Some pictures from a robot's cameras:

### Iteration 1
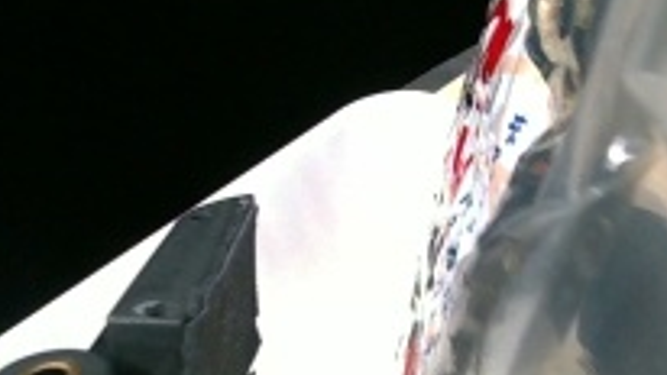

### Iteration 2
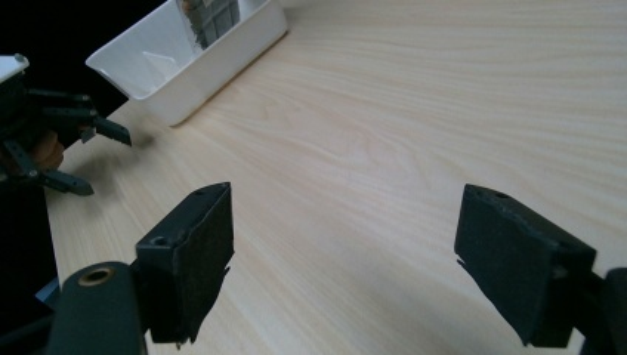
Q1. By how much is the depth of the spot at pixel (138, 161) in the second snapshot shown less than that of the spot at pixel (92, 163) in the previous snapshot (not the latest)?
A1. 23.3 inches.

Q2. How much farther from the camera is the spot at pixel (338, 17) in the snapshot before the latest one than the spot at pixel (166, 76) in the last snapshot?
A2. 27.9 inches.

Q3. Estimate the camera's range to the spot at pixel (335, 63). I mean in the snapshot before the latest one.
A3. ~47.2 inches.

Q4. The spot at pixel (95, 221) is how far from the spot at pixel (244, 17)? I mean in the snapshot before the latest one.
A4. ~14.4 inches.

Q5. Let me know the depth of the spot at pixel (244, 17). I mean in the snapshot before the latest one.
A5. ~41.3 inches.

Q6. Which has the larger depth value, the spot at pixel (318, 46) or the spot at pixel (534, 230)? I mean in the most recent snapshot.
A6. The spot at pixel (318, 46).

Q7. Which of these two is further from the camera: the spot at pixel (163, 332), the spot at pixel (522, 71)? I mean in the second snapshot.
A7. The spot at pixel (522, 71).

